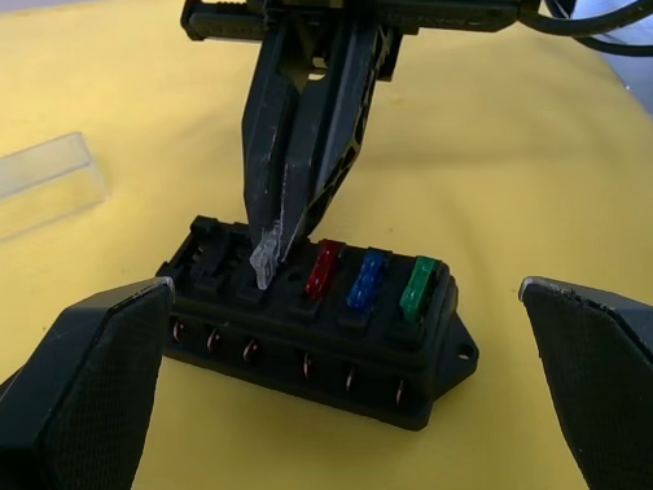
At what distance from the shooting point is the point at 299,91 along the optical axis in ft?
0.509

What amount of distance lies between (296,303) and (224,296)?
23 millimetres

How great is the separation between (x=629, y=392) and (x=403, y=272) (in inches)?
3.08

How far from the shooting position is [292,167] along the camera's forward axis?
0.468 feet

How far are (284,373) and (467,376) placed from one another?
54 mm

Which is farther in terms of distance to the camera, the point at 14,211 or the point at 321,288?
the point at 14,211

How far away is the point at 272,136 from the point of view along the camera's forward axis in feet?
0.473

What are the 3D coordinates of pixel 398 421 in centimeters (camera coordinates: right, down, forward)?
(2.0, 4.9, 14.3)

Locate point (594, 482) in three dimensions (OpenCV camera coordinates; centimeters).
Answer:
(4.1, 3.7, 8.0)

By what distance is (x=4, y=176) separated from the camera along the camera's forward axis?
0.791 feet

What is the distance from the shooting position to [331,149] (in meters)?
0.144

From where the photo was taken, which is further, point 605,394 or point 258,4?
point 258,4

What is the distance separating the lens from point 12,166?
243 millimetres

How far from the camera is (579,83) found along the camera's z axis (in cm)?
26.2

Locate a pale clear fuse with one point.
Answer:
(267,257)

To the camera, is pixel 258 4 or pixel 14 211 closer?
pixel 258 4

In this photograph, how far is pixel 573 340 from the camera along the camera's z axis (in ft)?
0.285

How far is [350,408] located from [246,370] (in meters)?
0.034
